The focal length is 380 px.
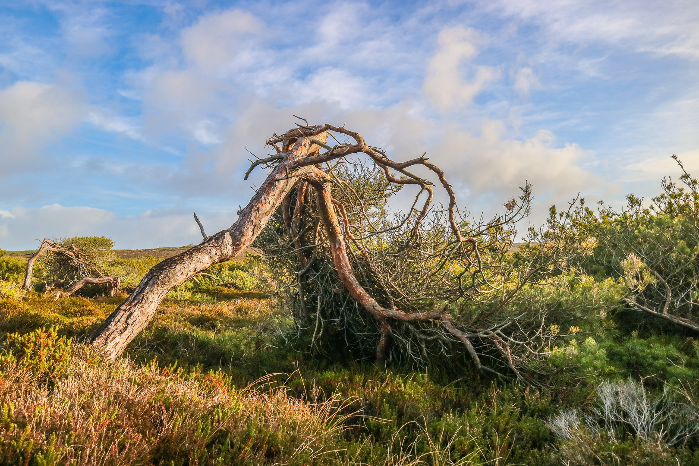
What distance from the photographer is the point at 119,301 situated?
12789 mm

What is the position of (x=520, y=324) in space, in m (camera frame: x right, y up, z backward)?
(2.62, -1.41, -5.79)

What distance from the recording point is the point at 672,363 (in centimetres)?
533

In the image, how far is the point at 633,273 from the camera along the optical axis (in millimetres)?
6637

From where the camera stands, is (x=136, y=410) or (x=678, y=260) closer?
(x=136, y=410)

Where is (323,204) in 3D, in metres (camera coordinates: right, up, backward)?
(-0.44, 0.49, -6.47)

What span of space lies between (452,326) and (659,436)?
7.92ft

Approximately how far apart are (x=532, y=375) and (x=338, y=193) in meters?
4.76

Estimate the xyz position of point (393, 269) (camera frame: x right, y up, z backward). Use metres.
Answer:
(0.77, -0.64, -6.57)

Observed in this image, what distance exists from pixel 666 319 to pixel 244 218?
8196 millimetres

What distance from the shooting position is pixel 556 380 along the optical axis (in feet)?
17.0

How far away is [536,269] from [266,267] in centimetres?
607

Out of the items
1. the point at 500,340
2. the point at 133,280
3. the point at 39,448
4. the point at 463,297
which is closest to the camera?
the point at 39,448

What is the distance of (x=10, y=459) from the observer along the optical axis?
2303 mm

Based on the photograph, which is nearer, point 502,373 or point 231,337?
point 502,373

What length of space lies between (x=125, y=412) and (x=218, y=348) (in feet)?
14.7

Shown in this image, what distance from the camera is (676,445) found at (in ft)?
13.0

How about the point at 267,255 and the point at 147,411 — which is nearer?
the point at 147,411

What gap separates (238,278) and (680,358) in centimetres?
1760

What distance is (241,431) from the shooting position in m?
3.08

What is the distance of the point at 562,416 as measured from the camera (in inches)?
163

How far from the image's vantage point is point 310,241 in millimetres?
7480

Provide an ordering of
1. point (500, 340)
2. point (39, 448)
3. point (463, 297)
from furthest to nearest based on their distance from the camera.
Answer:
1. point (463, 297)
2. point (500, 340)
3. point (39, 448)
